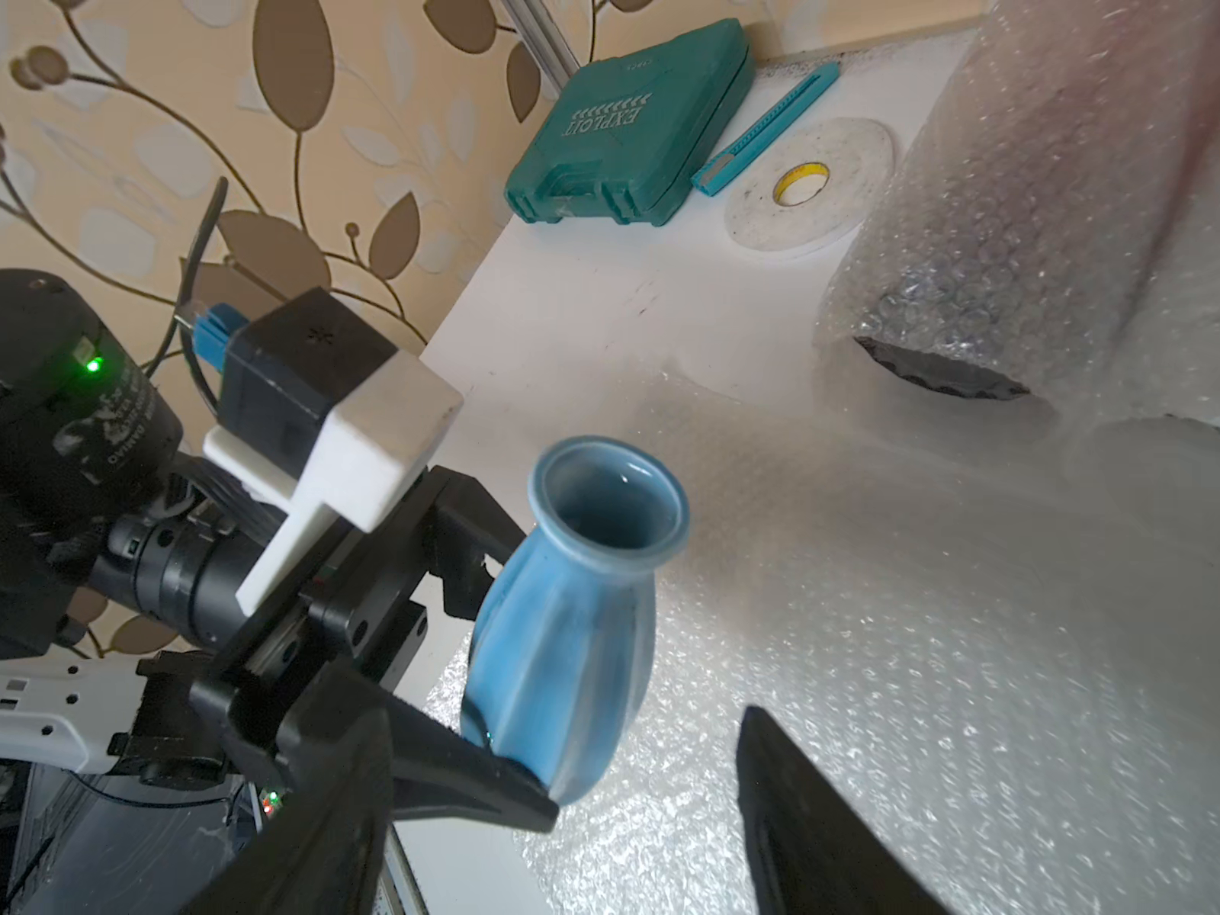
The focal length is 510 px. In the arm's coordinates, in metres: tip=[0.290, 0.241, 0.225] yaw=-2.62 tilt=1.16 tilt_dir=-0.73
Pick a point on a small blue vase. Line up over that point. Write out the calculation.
Small blue vase: pixel (566, 618)
Going straight down, the gripper lands at: (815, 795)
Offset right in the image ~ -0.007 m
Offset up in the image ~ 0.027 m
Image right, in the arm's axes = (cos(yaw), sin(yaw)) = (cos(-2.62), sin(-2.62)) = (-0.867, -0.498)
Image up, in the arm's axes = (-sin(yaw), cos(yaw)) = (0.498, -0.867)
Move = offset right * image right + offset up * image up = -0.007 * (-0.867, -0.498) + 0.027 * (0.498, -0.867) = (0.020, -0.020) m
New position = tip + move = (0.290, 0.241) + (0.020, -0.020) = (0.310, 0.221) m
Distance to move = sqrt(0.020**2 + (-0.020)**2) = 0.028 m
Already lined up (within 0.02 m)? 0.028 >= 0.02, so no
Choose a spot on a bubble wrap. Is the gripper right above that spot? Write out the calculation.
Bubble wrap: pixel (978, 650)
Going straight down, the gripper lands at: (815, 795)
Offset right in the image ~ 0.082 m
Offset up in the image ~ 0.050 m
Image right, in the arm's axes = (cos(yaw), sin(yaw)) = (cos(-2.62), sin(-2.62)) = (-0.867, -0.498)
Image up, in the arm's axes = (-sin(yaw), cos(yaw)) = (0.498, -0.867)
Move = offset right * image right + offset up * image up = 0.082 * (-0.867, -0.498) + 0.050 * (0.498, -0.867) = (-0.046, -0.084) m
New position = tip + move = (0.290, 0.241) + (-0.046, -0.084) = (0.244, 0.157) m
Distance to move = sqrt((-0.046)**2 + (-0.084)**2) = 0.096 m
Lined up (within 0.02 m)? 0.096 >= 0.02, so no
